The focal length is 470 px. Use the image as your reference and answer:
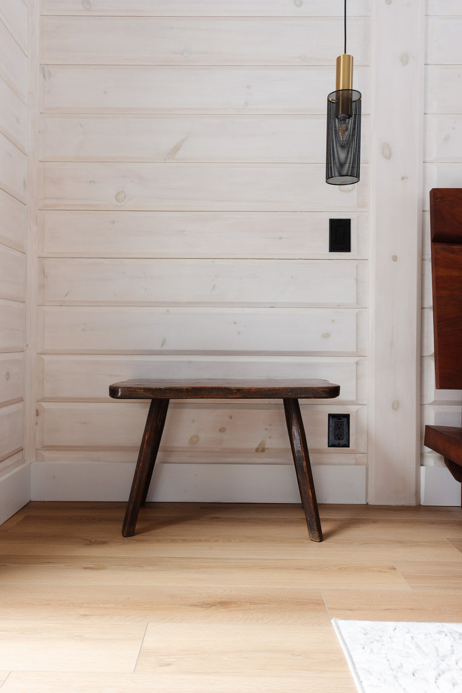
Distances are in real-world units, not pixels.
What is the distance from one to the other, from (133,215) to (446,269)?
1.15 meters

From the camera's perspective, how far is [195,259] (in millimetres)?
1774

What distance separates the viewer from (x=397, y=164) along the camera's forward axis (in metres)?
1.76

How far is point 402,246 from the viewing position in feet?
5.78

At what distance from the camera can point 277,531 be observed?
151 cm

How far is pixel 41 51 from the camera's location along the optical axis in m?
1.76

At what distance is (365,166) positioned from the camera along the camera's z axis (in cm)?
178

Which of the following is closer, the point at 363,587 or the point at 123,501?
the point at 363,587

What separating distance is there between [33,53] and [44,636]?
6.25ft

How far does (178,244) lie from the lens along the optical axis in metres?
1.78

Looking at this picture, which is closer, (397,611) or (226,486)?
(397,611)

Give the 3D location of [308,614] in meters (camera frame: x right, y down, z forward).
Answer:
(0.17, 0.59, 1.04)

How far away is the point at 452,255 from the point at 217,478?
1.17 meters

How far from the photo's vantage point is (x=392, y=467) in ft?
5.78

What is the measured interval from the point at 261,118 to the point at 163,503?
149cm

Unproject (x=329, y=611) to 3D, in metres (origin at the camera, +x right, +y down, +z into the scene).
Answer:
(0.22, 0.59, 1.05)

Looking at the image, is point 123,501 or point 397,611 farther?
point 123,501

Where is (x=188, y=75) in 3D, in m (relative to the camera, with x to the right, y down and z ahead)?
(-0.16, -1.02, 1.76)

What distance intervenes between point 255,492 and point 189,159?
128 cm

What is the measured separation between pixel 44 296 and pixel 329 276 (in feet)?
3.55

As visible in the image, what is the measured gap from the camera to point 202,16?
1.75 meters
